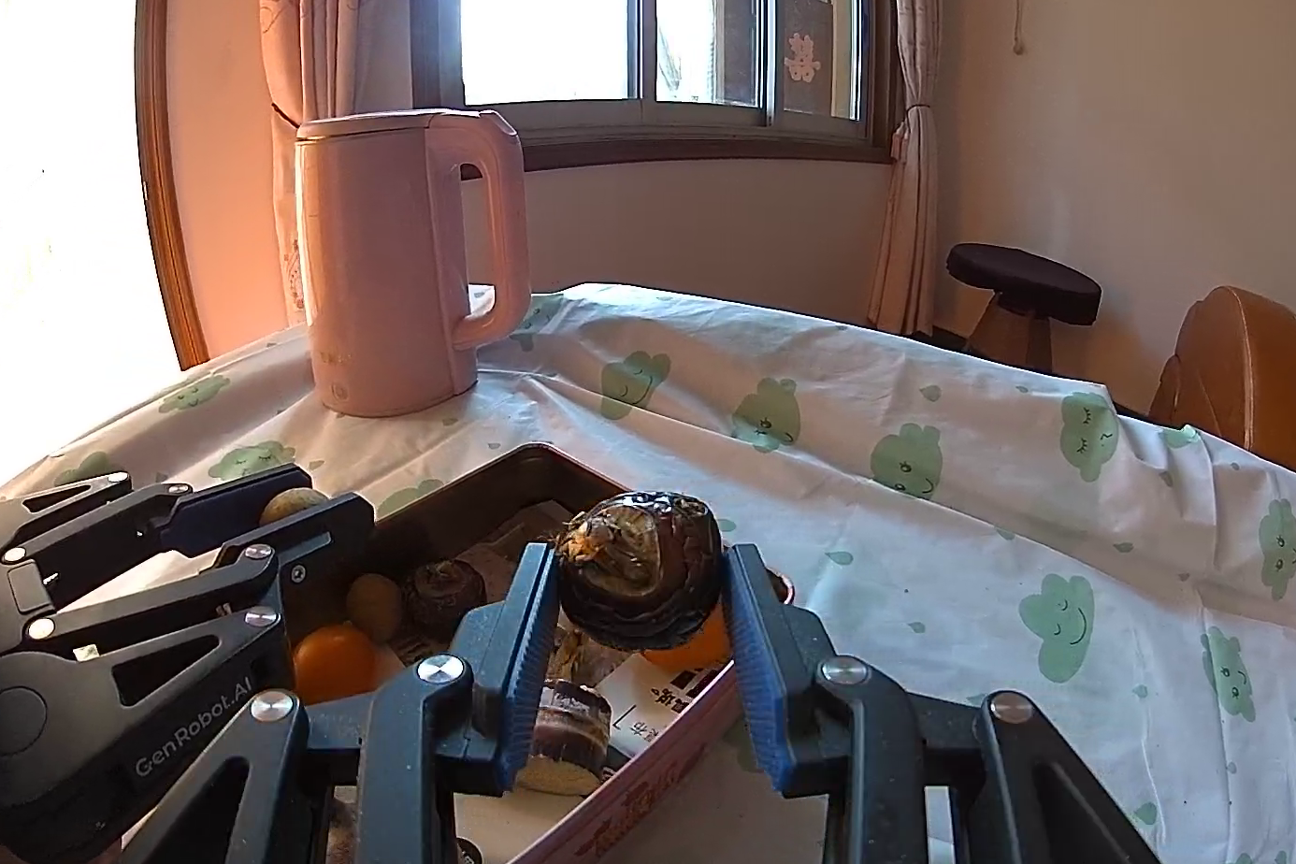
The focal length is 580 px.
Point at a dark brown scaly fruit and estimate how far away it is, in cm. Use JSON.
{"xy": [636, 572], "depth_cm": 11.0}
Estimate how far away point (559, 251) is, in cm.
127.9
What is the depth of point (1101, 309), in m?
1.700
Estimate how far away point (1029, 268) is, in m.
1.609
